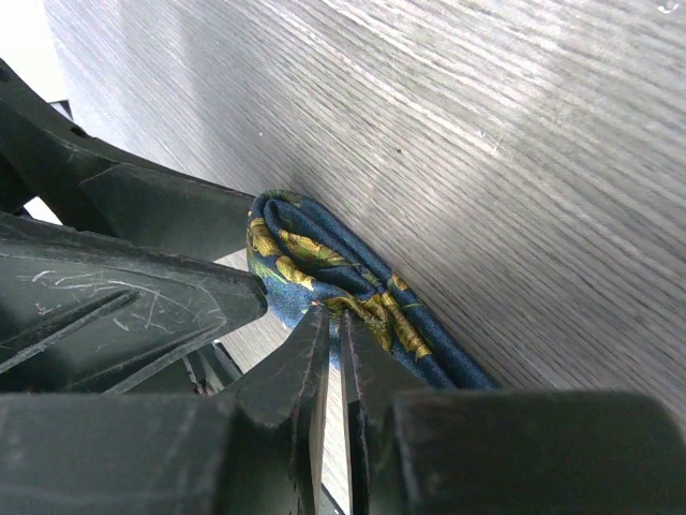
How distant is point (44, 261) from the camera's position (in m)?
0.120

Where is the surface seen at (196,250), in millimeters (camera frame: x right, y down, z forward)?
(-56, -3, 179)

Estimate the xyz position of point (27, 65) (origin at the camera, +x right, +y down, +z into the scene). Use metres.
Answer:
(-0.285, -0.173, 0.417)

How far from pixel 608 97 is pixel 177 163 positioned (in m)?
0.217

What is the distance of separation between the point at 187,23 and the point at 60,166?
73 millimetres

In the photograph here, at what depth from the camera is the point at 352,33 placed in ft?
0.382

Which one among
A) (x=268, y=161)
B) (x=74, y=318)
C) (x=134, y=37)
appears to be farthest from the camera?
(x=134, y=37)

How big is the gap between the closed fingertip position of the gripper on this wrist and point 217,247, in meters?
0.059

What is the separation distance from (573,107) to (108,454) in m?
0.086

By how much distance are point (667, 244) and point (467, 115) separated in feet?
0.149

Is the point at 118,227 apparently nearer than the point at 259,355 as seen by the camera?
Yes

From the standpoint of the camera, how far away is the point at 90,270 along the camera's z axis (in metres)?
0.122

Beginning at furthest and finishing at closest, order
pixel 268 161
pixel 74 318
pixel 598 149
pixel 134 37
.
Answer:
pixel 134 37 > pixel 268 161 > pixel 74 318 > pixel 598 149

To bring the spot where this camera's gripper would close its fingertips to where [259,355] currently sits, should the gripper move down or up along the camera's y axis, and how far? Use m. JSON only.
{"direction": "down", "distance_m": 0.036}

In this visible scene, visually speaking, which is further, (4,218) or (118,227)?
(118,227)

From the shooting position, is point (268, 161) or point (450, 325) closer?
point (450, 325)

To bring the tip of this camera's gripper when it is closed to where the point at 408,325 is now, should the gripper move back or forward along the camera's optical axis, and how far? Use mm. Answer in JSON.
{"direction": "back", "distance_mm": 18}

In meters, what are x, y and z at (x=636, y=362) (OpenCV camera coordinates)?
(0.058, 0.021, 0.090)

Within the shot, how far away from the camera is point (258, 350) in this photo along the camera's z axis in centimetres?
26.1

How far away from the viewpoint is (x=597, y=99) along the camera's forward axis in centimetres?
7.8

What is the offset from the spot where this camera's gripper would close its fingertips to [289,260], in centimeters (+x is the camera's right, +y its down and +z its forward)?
(-1.3, -1.9, -0.6)

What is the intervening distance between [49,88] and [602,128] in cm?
51.0

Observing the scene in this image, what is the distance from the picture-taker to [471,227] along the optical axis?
110 millimetres

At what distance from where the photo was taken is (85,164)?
0.162 meters

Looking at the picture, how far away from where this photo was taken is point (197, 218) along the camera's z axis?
0.172 metres

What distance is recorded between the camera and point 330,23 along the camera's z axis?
0.121 m

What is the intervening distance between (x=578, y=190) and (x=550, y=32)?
0.093 ft
